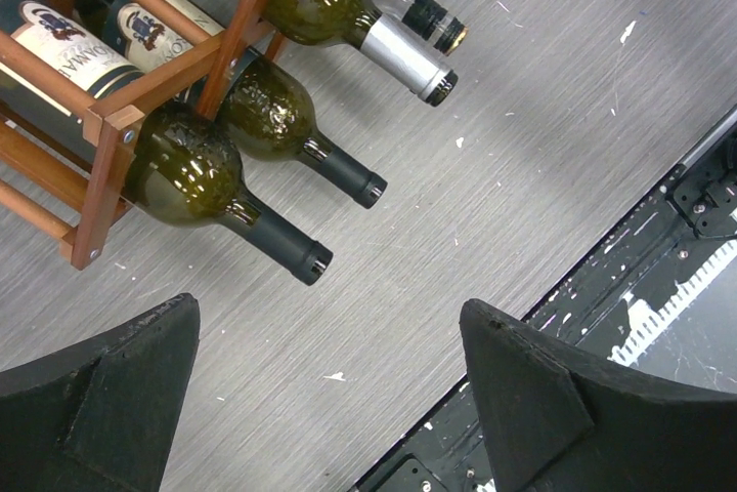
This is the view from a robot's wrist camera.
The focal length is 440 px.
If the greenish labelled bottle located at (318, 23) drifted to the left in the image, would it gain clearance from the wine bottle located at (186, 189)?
No.
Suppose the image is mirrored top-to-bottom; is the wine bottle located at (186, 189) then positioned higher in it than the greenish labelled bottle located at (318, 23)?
Yes.
